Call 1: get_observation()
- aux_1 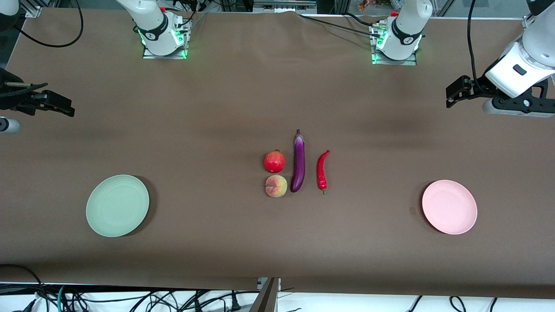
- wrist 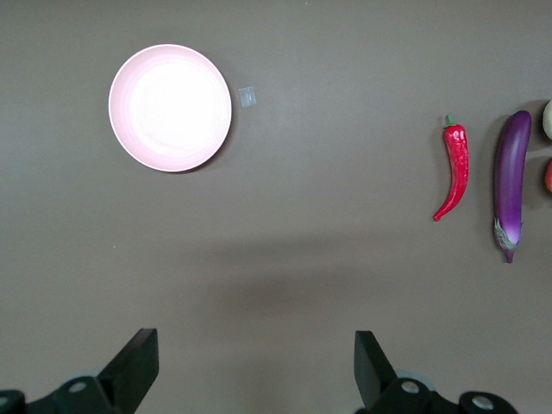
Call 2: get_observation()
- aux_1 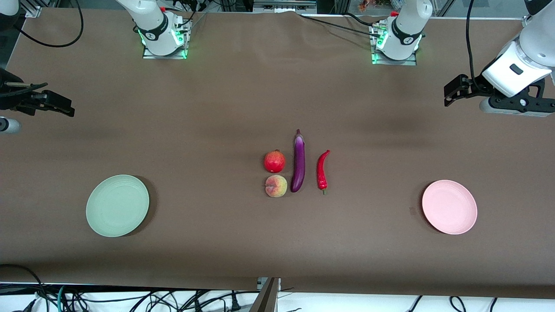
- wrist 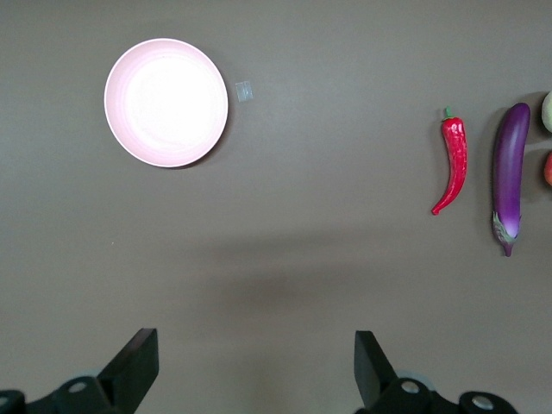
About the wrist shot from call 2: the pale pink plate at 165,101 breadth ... 19.9 cm
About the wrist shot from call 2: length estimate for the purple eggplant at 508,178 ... 22.6 cm
